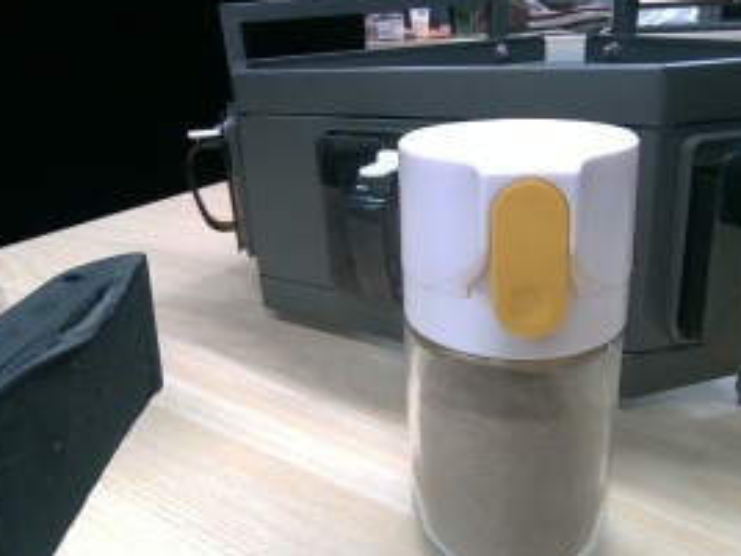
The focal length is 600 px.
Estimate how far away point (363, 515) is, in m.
0.197
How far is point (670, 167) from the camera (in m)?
0.202
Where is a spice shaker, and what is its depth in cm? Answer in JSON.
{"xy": [518, 183], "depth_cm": 11.5}
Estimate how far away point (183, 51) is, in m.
1.570
